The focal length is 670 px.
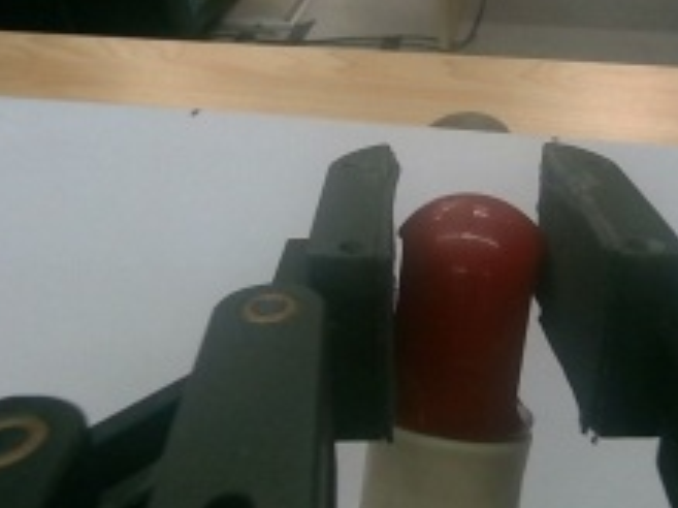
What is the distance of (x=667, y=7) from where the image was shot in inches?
61.40

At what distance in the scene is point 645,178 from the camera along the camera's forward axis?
30.2 centimetres

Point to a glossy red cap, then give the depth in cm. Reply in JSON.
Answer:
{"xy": [465, 302], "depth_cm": 8.9}

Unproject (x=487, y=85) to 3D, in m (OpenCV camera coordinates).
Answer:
(0.092, -0.104, 0.400)

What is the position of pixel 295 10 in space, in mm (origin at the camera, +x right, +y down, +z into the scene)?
(-112, -654, 1790)

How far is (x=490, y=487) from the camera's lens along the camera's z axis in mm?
94

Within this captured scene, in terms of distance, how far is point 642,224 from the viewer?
7.7 centimetres

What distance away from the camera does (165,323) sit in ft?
0.946

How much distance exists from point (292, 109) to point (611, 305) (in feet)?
1.167

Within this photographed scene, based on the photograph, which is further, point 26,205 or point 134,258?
point 26,205

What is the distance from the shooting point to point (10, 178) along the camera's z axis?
0.371 metres

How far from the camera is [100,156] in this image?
1.222 ft

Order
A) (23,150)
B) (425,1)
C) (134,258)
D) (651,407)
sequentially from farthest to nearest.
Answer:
(425,1) → (23,150) → (134,258) → (651,407)

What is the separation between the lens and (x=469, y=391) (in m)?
0.092

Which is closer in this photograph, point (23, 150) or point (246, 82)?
point (23, 150)

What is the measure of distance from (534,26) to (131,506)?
169.4 cm

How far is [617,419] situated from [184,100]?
0.397 meters

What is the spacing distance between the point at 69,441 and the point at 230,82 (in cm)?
40.4
